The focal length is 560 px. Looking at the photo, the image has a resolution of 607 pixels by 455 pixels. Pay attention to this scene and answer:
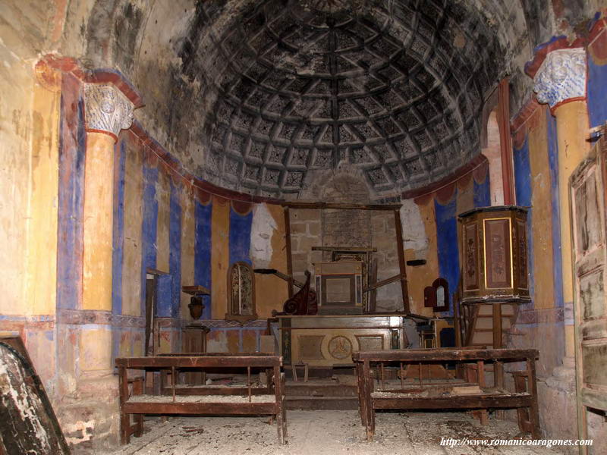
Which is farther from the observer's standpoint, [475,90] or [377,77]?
[377,77]

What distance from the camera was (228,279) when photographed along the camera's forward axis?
1293cm

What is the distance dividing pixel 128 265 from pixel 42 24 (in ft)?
12.1

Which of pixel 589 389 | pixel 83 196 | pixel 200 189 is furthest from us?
pixel 200 189

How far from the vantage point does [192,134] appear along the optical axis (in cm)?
1160

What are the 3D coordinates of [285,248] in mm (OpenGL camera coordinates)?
(-441, -516, -13836)

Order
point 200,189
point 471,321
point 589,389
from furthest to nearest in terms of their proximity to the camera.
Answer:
point 200,189 > point 471,321 > point 589,389

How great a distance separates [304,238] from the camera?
14258 mm

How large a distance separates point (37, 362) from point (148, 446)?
5.29 ft

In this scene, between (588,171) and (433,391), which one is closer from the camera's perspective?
(588,171)

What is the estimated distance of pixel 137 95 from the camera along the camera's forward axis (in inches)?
317

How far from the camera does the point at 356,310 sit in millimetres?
11625

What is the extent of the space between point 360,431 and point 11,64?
6.05 metres

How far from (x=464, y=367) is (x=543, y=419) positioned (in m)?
2.04

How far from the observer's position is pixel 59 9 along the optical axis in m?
6.91

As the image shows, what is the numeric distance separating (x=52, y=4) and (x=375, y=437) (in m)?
6.63

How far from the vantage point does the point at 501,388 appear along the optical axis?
24.3 ft

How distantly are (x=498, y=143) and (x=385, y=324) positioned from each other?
13.1 feet

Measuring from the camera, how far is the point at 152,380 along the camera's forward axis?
28.0ft

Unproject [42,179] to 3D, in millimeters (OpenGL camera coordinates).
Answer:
(-3052, 564, -6547)

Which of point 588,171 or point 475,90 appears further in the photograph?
point 475,90

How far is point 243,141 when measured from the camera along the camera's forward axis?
13.4 m

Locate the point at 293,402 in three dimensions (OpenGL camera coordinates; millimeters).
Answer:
(-164, -2801, -8953)
